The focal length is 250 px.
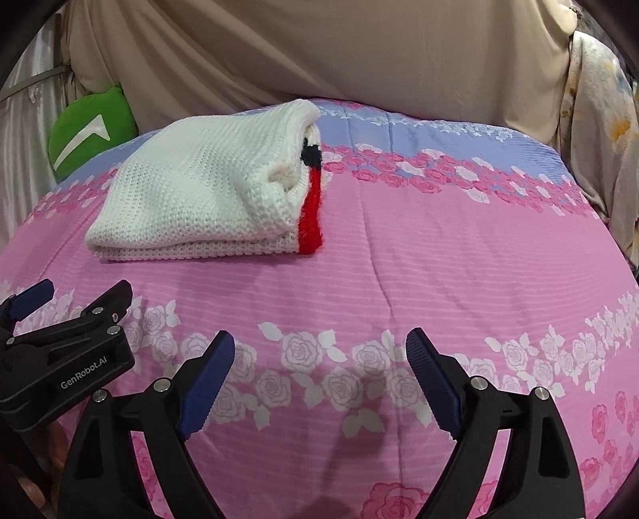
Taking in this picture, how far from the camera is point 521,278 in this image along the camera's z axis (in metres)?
0.16

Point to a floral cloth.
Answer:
(599,140)

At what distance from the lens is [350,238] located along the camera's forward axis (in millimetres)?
191

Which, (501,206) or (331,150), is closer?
(501,206)

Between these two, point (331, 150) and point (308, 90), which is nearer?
point (331, 150)

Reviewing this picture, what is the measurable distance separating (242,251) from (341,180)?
139 millimetres

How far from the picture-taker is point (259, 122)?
0.639 ft

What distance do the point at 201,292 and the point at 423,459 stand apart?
169 millimetres

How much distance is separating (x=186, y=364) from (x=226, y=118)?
0.26 m

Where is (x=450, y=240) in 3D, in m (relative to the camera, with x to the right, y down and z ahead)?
(0.111, -0.025, 0.192)

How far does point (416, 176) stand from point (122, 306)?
1.016 feet

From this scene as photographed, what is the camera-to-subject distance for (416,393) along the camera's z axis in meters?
0.11

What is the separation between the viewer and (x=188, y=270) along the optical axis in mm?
169

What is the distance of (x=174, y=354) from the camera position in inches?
4.93

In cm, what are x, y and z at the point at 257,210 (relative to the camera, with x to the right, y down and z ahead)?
(-3.7, -3.4, 13.7)

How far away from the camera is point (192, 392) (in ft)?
0.21

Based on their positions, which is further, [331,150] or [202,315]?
[331,150]

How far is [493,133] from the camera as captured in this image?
14.91 inches
